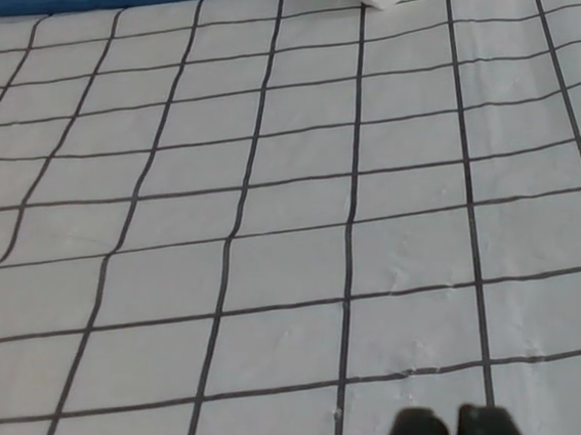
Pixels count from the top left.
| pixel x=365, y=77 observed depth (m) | 0.448 |
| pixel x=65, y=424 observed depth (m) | 0.314 |
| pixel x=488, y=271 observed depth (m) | 0.323 |
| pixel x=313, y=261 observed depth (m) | 0.349 |
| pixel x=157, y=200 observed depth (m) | 0.403 |
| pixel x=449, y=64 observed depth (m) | 0.440 |
